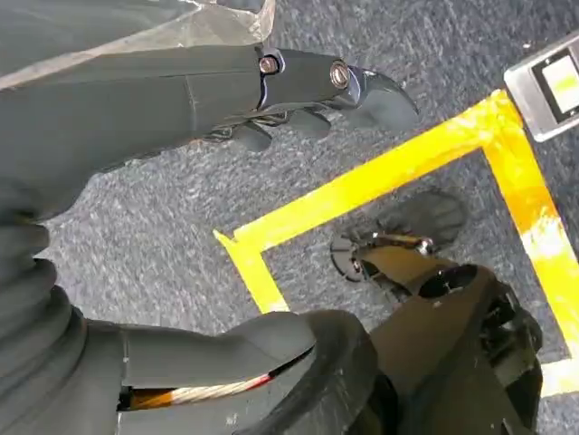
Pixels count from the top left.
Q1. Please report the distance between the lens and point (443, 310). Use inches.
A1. 9.6 inches

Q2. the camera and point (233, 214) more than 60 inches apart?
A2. No

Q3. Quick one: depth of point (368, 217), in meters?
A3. 0.675 meters

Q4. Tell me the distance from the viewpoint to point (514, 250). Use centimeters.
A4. 61.1 centimeters

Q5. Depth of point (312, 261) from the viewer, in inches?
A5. 28.8 inches

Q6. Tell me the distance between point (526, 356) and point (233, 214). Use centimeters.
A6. 60.0 centimeters

